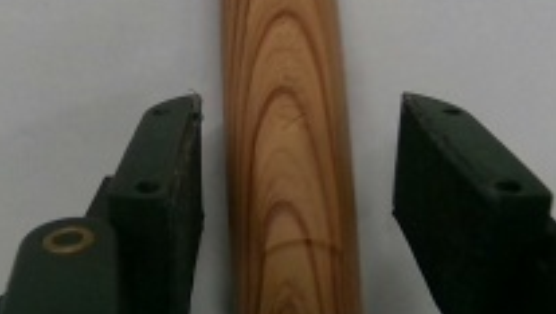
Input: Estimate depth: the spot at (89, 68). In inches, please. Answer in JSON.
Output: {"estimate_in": 4.5}
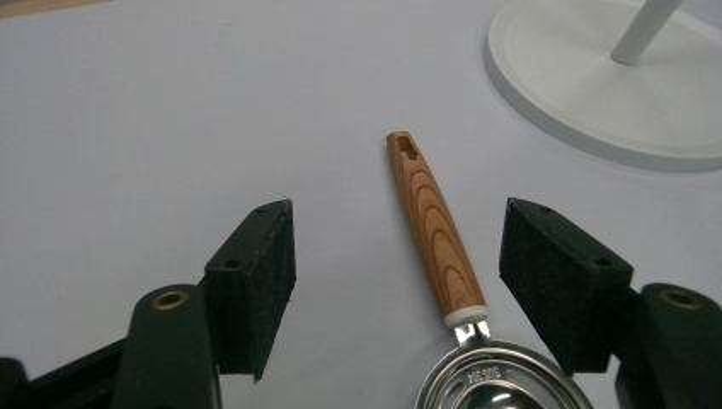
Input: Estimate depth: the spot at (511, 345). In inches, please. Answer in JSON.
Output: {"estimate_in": 6.1}
